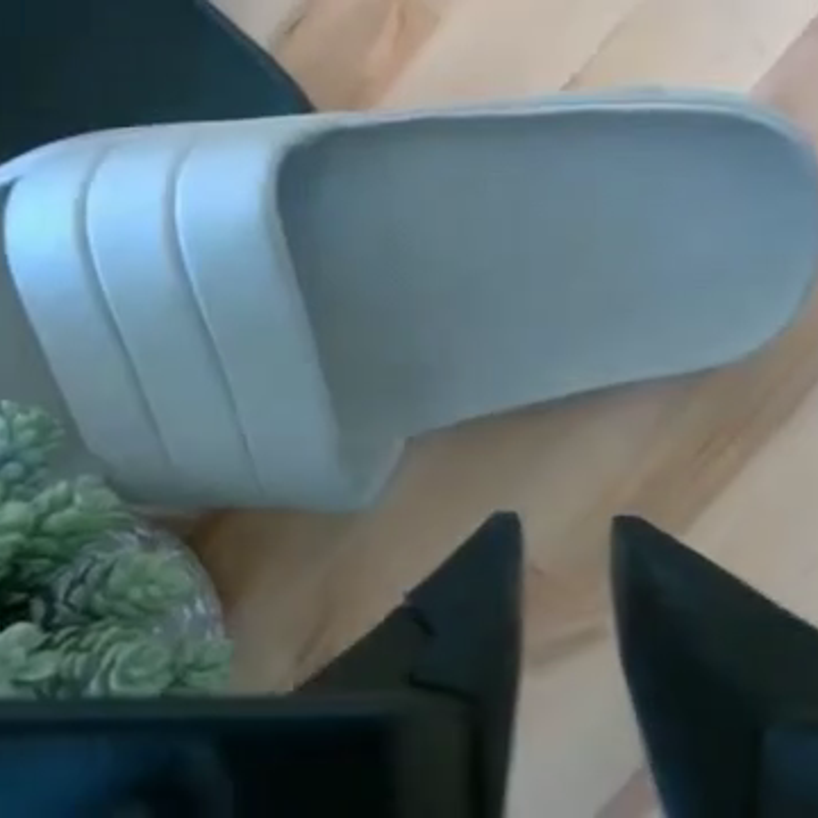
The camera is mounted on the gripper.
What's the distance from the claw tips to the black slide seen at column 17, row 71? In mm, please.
225mm
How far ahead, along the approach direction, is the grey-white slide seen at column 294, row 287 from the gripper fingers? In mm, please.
66mm
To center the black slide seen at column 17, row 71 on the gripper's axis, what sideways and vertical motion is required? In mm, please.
155mm left, 78mm up
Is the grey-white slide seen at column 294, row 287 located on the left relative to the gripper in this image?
yep
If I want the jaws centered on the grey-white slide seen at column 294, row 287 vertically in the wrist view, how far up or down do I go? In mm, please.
26mm up
